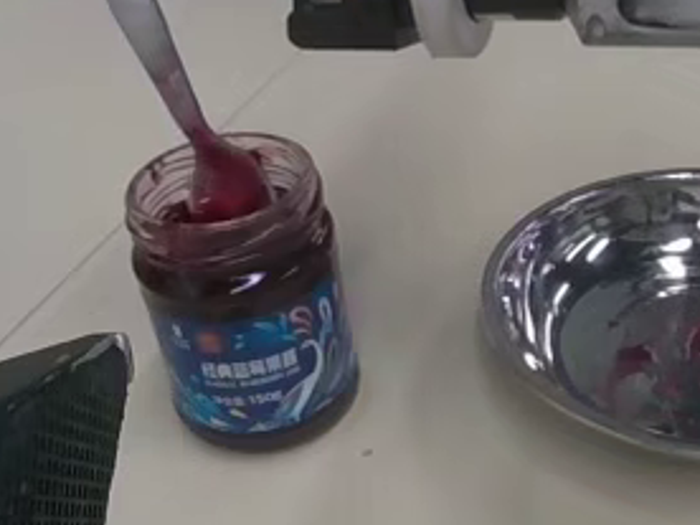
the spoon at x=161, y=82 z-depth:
28.0 cm
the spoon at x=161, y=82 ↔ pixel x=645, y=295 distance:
16.9 cm
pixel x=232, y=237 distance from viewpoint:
25.9 cm
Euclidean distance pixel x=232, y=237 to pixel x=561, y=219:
12.8 cm
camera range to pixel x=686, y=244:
33.9 cm
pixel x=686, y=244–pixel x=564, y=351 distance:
6.5 cm
